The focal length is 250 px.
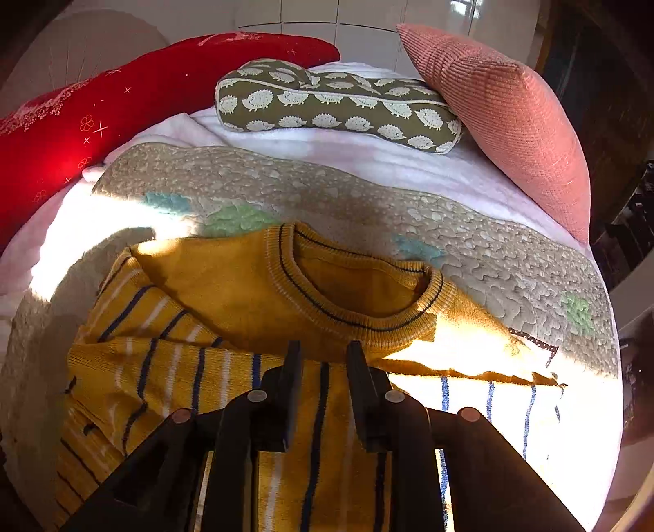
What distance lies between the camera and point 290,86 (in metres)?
0.286

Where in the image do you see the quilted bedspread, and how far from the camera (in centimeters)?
(368, 205), 25.3 centimeters

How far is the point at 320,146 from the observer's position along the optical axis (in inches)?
12.41

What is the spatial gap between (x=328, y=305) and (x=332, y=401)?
0.223 feet

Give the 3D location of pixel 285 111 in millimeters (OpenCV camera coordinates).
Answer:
(-54, -246, 300)

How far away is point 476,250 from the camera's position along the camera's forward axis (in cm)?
23.1

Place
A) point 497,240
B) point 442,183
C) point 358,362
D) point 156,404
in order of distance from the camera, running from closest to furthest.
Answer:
point 358,362
point 156,404
point 497,240
point 442,183

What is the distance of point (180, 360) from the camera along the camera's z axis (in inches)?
5.66

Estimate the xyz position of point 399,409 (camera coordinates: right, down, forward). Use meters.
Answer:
(0.025, 0.042, 0.073)

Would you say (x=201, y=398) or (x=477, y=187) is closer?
(x=201, y=398)

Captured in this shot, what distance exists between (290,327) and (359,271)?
0.066 m

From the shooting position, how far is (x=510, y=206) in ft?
0.954

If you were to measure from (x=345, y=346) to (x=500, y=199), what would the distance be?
0.335m

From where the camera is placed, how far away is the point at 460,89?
0.208 m

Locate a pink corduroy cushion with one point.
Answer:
[503, 119]

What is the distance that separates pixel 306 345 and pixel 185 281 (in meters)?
0.110

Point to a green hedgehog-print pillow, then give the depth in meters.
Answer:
(327, 107), 0.299 meters

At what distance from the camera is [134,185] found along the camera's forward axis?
255 millimetres

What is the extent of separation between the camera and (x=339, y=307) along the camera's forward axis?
7.04 inches

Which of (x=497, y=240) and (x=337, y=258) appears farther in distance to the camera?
(x=497, y=240)

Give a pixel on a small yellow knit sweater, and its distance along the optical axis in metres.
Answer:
[229, 295], 0.180 metres
